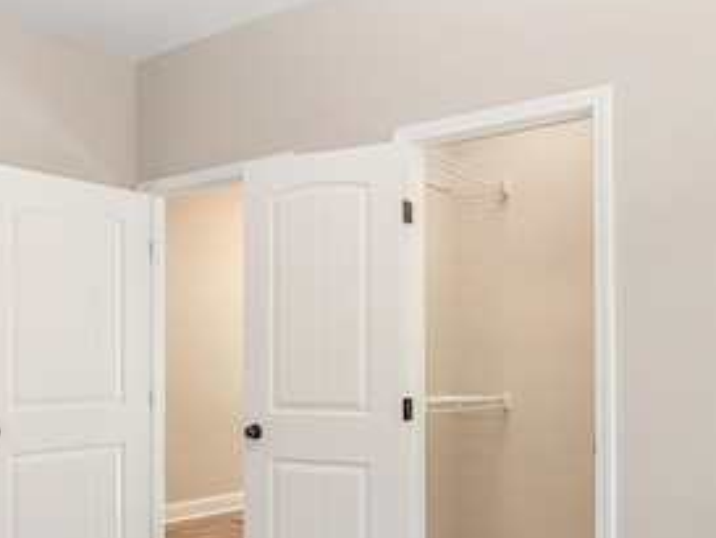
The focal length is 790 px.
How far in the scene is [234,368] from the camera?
642cm

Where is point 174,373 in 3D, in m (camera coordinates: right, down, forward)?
(-1.42, 0.82, 5.98)

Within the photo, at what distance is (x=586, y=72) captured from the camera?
2780 millimetres

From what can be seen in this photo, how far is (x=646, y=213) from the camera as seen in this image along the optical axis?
259 cm

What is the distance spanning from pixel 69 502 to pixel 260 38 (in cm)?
225

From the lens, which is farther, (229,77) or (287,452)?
(229,77)

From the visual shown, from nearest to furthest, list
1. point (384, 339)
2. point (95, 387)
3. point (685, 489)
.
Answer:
point (685, 489), point (384, 339), point (95, 387)

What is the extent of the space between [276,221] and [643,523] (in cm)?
179

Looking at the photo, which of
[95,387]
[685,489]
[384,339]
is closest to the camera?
[685,489]

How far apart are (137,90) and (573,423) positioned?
2.76m

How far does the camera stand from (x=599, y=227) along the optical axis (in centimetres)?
267

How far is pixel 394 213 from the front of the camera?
3056 mm

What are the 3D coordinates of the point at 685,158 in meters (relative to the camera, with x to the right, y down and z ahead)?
(1.00, -0.32, 2.55)

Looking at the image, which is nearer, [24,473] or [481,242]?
[24,473]

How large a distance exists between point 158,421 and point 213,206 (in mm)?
2837

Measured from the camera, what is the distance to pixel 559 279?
12.8 feet

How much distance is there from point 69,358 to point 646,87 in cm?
256

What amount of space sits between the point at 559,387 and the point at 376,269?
133cm

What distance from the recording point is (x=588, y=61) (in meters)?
2.78

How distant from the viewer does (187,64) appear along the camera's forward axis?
3954mm

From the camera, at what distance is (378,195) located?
3087 millimetres

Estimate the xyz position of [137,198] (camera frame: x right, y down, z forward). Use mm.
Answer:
(-1089, -335, 3908)

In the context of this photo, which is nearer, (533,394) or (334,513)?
(334,513)
